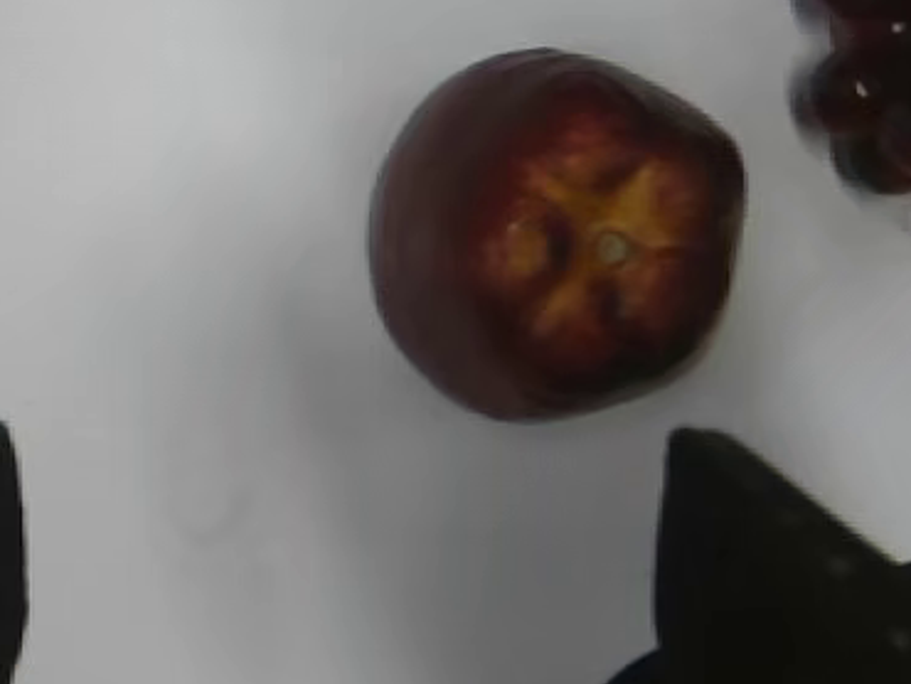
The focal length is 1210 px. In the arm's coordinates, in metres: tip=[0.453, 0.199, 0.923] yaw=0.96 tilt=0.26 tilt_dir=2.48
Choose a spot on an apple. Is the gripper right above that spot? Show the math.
Apple: at (557, 234)
Going straight down, the gripper lands at: (314, 257)
Offset right in the image ≈ 0.041 m
Offset up in the image ≈ 0.015 m
Image right, in the arm's axes = (cos(yaw), sin(yaw)) = (cos(0.96), sin(0.96)) = (0.574, 0.819)
Image up, in the arm's axes = (-sin(yaw), cos(yaw)) = (-0.819, 0.574)
Move = offset right × image right + offset up × image up = 0.041 × (0.574, 0.819) + 0.015 × (-0.819, 0.574) = (0.011, 0.042) m
Goal = tip + move = (0.453, 0.199) + (0.011, 0.042) = (0.464, 0.241) m
Distance to move = √(0.011² + 0.042²) = 0.043 m
Lined up (within 0.02 m)? 0.043 ≥ 0.02, so no
